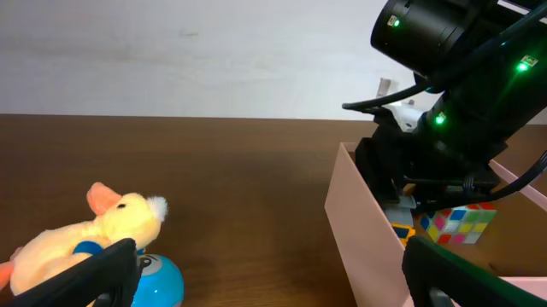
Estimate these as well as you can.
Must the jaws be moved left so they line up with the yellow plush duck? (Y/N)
Y.
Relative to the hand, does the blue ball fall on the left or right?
Looks like left.
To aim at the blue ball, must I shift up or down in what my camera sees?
Down in the wrist-cam view.
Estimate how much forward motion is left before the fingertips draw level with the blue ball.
Approx. 7.1 cm.
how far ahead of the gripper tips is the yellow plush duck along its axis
The yellow plush duck: 12.0 cm.
